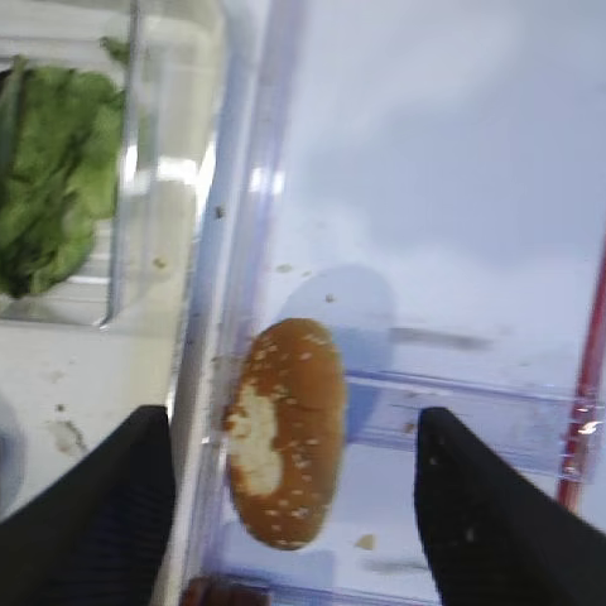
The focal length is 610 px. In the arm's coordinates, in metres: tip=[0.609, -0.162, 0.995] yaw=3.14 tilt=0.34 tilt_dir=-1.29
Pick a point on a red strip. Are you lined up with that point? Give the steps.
Red strip: pixel (590, 378)
Going straight down, the gripper lands at: (320, 359)
Offset right in the image ≈ 0.123 m
Offset up in the image ≈ -0.019 m
Image right, in the arm's axes = (cos(yaw), sin(yaw)) = (cos(3.14), sin(3.14)) = (-1.000, 0.002)
Image up, in the arm's axes = (-sin(yaw), cos(yaw)) = (-0.002, -1.000)
Move = offset right × image right + offset up × image up = 0.123 × (-1.000, 0.002) + (-0.019) × (-0.002, -1.000) = (-0.123, 0.019) m
Target = tip + move = (0.609, -0.162) + (-0.123, 0.019) = (0.486, -0.143) m
Length of the move = √((-0.123)² + 0.019²) = 0.124 m
Lined up (within 0.02 m)? 0.124 ≥ 0.02, so no
